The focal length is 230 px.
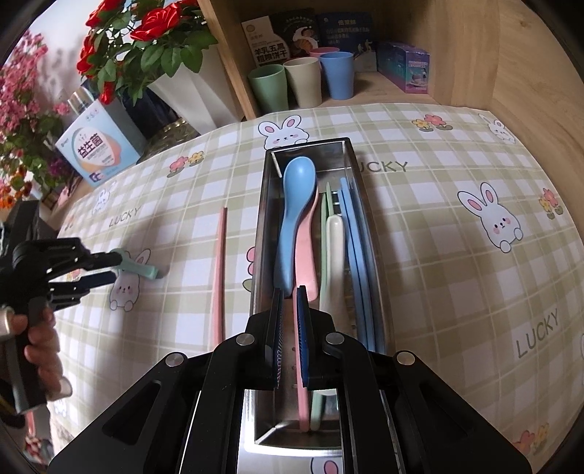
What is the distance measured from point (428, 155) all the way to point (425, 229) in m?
0.128

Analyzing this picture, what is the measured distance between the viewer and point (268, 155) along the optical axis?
0.786 feet

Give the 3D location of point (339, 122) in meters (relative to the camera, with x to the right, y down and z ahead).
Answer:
(0.083, -0.193, 0.321)

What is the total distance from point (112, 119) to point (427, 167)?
0.679m

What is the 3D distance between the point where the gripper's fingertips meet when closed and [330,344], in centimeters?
5.6

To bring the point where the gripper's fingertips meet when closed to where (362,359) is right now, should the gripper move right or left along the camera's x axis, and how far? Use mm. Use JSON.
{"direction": "right", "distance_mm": 24}

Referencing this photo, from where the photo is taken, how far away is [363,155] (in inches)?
10.50

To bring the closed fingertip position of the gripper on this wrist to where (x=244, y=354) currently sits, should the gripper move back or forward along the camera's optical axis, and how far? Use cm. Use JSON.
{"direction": "back", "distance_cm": 5.8}

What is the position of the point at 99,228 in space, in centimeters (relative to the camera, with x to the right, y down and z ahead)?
(-39.0, -2.9, 34.4)

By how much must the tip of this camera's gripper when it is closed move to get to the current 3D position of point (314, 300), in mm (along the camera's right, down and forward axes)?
(21, 12, 54)

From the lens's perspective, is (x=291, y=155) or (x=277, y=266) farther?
(x=291, y=155)

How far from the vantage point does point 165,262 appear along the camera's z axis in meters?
0.248

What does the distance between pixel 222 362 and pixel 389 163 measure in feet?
0.904

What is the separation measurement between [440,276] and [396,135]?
0.721ft

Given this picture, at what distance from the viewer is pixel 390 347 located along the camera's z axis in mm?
119

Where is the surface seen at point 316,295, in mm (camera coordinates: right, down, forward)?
(23, 44, 181)

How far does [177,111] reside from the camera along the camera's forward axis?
14.39 inches

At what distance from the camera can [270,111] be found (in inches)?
15.57

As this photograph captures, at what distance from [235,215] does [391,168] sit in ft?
0.646

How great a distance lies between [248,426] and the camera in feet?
0.357

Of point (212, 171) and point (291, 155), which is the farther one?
point (212, 171)

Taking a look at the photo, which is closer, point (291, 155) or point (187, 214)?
point (291, 155)

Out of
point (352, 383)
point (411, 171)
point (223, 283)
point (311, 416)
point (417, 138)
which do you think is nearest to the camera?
point (352, 383)

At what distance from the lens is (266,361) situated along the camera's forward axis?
0.232 feet

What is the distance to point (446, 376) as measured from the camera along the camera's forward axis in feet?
0.403

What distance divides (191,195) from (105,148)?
1.483ft

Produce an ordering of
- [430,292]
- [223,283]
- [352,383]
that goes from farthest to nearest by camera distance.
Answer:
1. [223,283]
2. [430,292]
3. [352,383]
